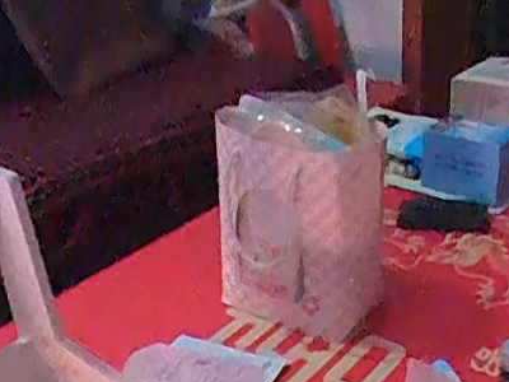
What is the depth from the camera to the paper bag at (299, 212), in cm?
69.0
